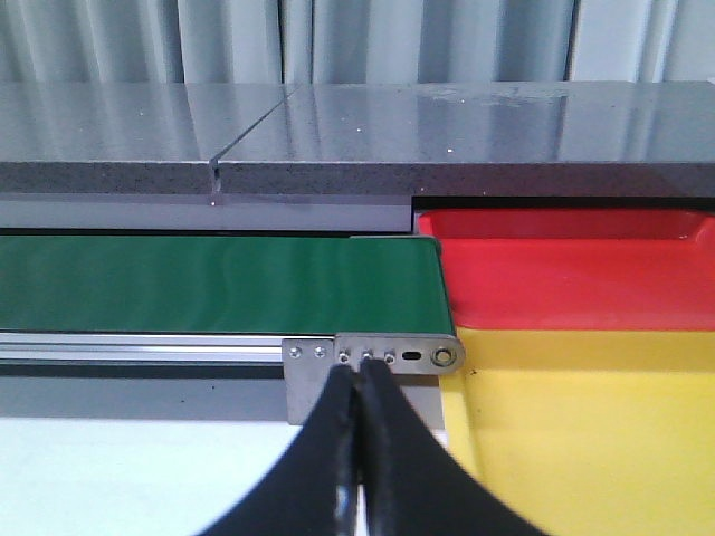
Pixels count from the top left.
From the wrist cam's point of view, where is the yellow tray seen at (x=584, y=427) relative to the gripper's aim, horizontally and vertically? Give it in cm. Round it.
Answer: right 15, then down 16
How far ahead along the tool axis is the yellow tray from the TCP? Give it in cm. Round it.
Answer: 20
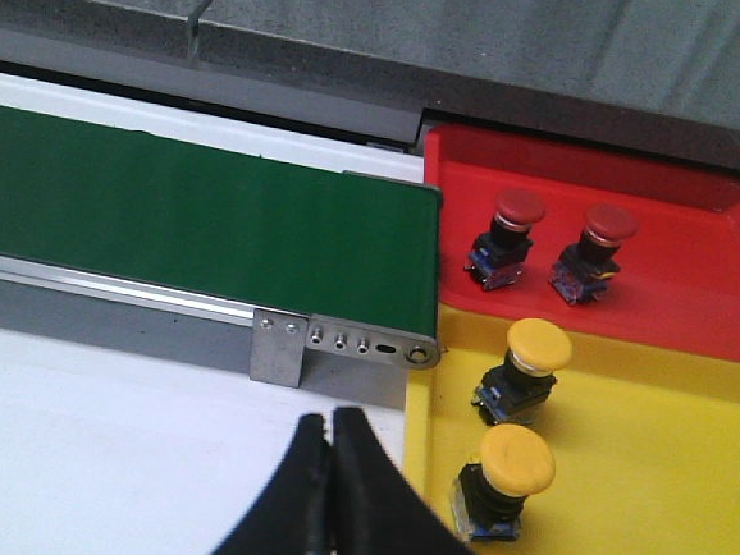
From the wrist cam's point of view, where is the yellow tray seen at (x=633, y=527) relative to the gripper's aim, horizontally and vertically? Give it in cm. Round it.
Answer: right 18, then down 19
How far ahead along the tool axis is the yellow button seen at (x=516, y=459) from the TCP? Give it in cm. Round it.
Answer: 17
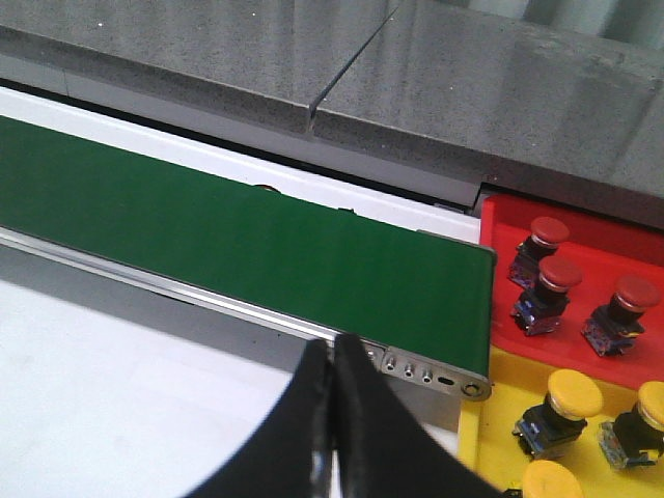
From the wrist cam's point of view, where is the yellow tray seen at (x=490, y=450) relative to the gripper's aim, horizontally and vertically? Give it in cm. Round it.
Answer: right 12, then down 23
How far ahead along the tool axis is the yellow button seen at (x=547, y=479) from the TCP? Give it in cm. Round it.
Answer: 14
